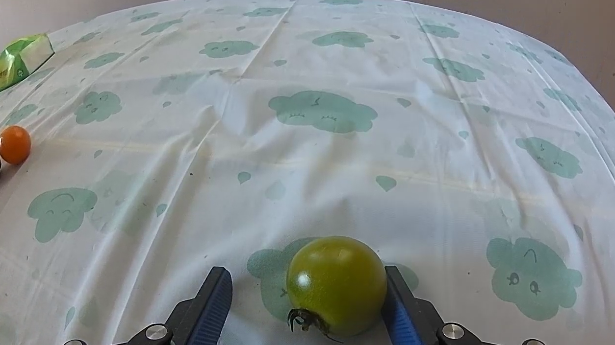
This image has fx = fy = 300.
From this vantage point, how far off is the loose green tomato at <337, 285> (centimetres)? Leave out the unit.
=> 9.7
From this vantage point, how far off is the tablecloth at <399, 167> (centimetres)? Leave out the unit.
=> 16.8
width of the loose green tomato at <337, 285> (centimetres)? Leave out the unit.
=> 3.7
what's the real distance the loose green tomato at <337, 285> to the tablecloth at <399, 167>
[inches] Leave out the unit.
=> 3.8
